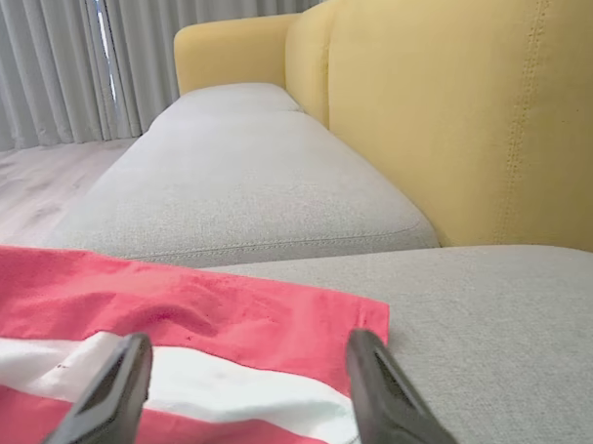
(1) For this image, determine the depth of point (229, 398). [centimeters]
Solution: That's 21.2 centimeters.
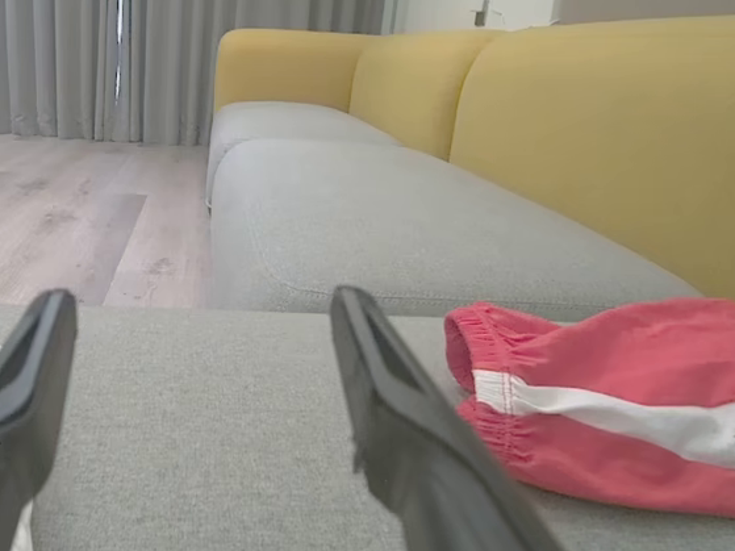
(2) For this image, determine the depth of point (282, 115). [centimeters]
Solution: That's 223.6 centimeters.
